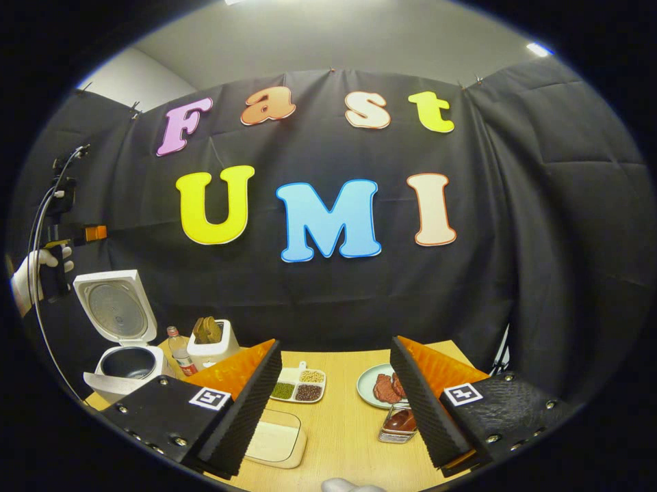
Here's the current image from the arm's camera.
**Question:** Which one is less deep in the scene, the point at [447, 195] or the small bottle near [178, 351]?
**Answer:** The small bottle near [178, 351]

**Question:** Please compute the straight-line distance between the white toaster near [213, 345] and the point at [171, 178].
**Answer:** 0.736 metres

**Question:** What's the camera depth reading for the white toaster near [213, 345]?
**Answer:** 0.442 metres

**Question:** The small bottle near [178, 351] from the point at [447, 195], distance?
**Answer:** 1.052 metres

**Question:** The point at [176, 218] is how far from the camera?
**Answer:** 0.698 metres

**Question:** Depth estimate for the point at [176, 244], please.
**Answer:** 0.704 metres

